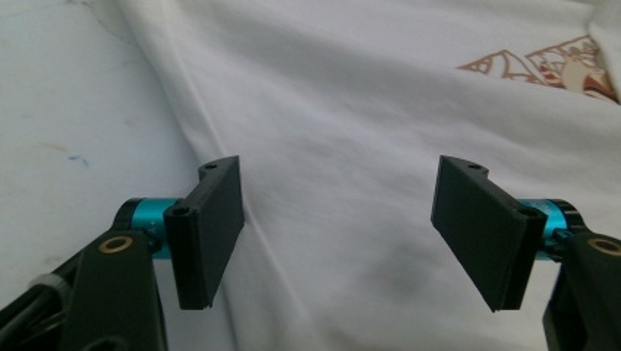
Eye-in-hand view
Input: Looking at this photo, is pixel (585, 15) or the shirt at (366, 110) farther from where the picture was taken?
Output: Pixel (585, 15)
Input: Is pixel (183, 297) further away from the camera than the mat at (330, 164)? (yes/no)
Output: No
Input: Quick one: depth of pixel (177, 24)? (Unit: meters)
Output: 0.144 m
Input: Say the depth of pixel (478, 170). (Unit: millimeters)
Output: 89 mm
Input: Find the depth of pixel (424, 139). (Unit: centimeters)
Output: 13.9 cm
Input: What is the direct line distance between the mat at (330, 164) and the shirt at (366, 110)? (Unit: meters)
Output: 0.035 m
